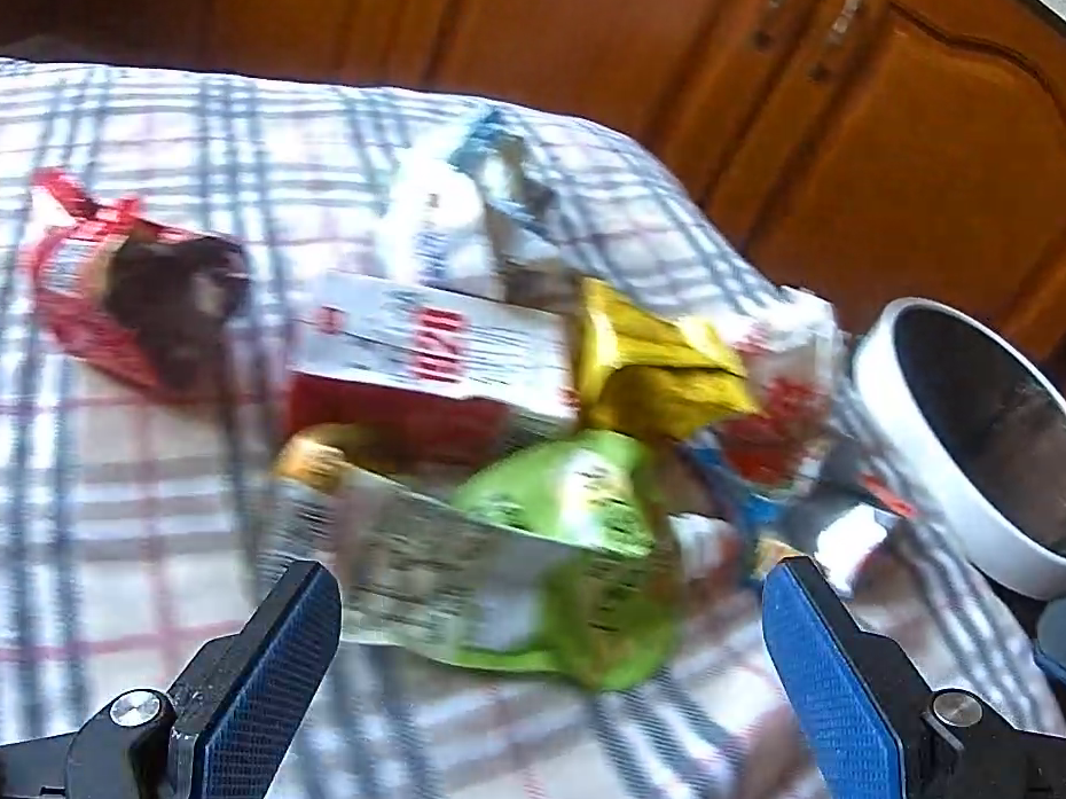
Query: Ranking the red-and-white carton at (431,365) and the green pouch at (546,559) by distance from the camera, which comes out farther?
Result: the red-and-white carton
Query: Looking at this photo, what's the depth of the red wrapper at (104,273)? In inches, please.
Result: 6.0 inches
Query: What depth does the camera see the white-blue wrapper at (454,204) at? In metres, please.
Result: 0.218 metres
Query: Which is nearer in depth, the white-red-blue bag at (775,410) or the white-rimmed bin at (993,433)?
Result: the white-red-blue bag
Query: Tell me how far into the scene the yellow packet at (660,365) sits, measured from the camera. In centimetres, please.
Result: 21.4 centimetres
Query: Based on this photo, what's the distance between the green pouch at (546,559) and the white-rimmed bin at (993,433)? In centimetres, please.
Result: 40.7 centimetres
